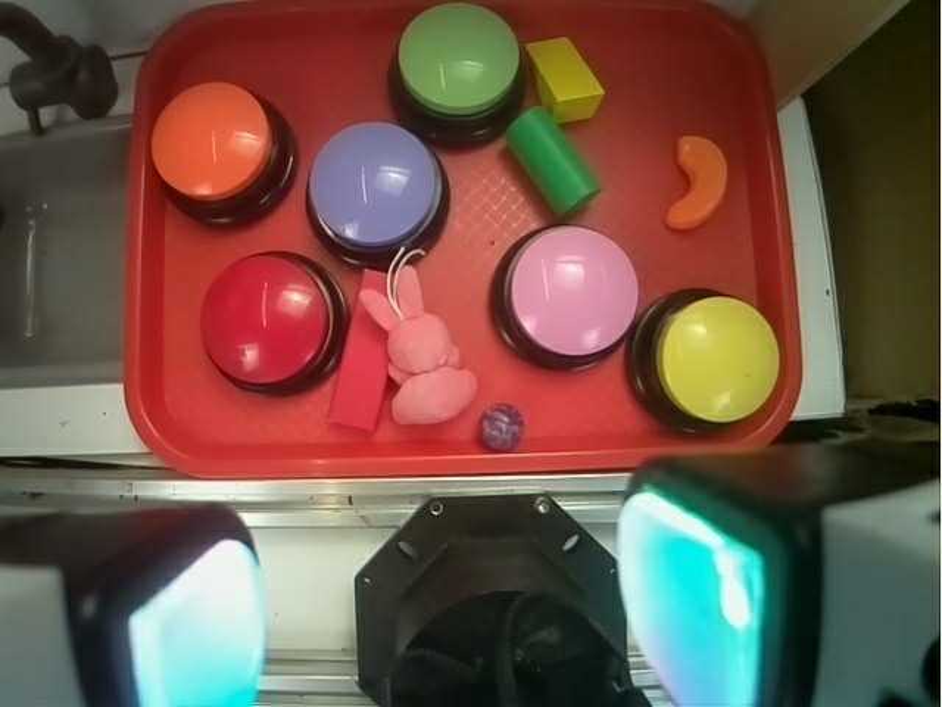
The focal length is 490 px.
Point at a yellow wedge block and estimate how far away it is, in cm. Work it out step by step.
Pixel: (562, 78)
Edges: (538, 86), (592, 72)
Apparent size = sqrt((592 - 538)^2 + (86 - 72)^2) = 56 px
Real size ≈ 3.5 cm
Depth = focal length * real size / apparent size = 490 * 3.5 / 56 = 30.6 cm
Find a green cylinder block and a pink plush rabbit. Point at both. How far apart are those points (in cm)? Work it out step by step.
Green cylinder block: at (554, 158), depth ≈ 28.0 cm
Pink plush rabbit: at (418, 355), depth ≈ 27.0 cm
Gap in the image plane ≈ 13.9 cm
Depth gap = 28.0 - 27.0 = 1.0 cm
Distance = sqrt(gap in the image plane^2 + depth gap^2) = sqrt(13.9^2 + 1.0^2) = 13.9 cm
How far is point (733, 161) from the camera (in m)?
0.313
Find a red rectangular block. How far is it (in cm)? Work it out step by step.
Pixel: (359, 370)
Edges: (344, 345), (387, 356)
Apparent size = sqrt((387 - 344)^2 + (356 - 345)^2) = 44 px
Real size ≈ 2.6 cm
Depth = focal length * real size / apparent size = 490 * 2.6 / 44 = 29.0 cm
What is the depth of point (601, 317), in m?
0.272
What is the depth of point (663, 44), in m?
0.317
